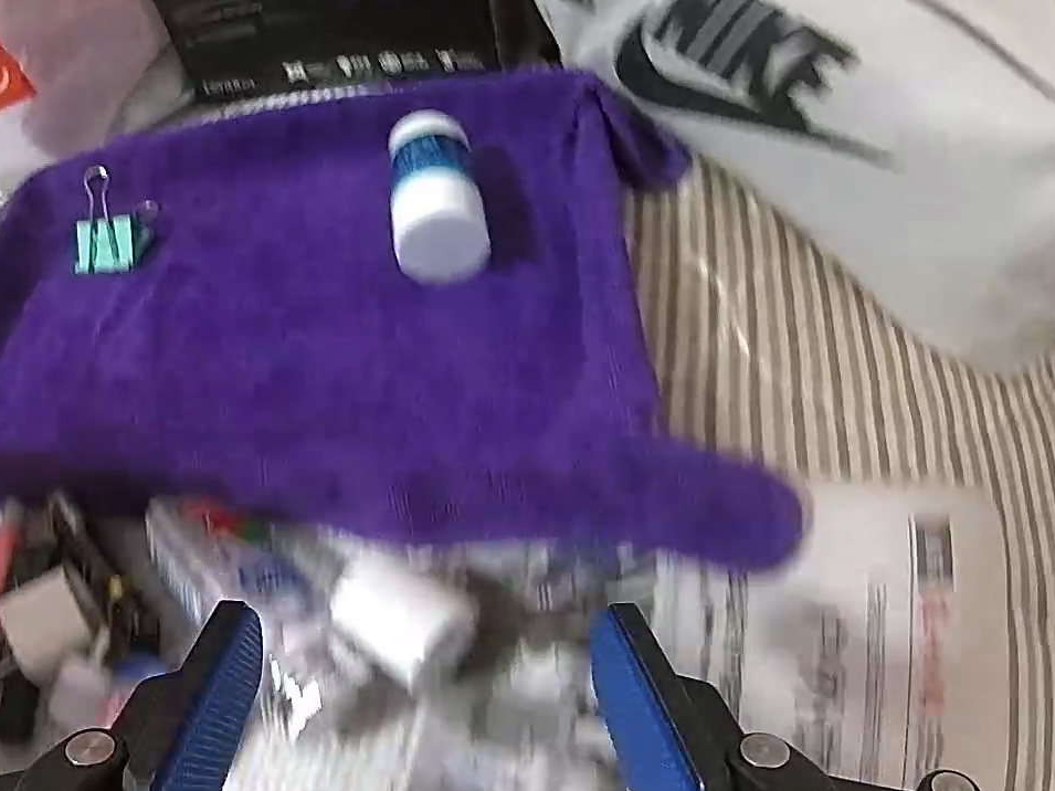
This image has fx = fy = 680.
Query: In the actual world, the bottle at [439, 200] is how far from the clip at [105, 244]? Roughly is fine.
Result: ~186 mm
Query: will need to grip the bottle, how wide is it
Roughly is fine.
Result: ~34 mm
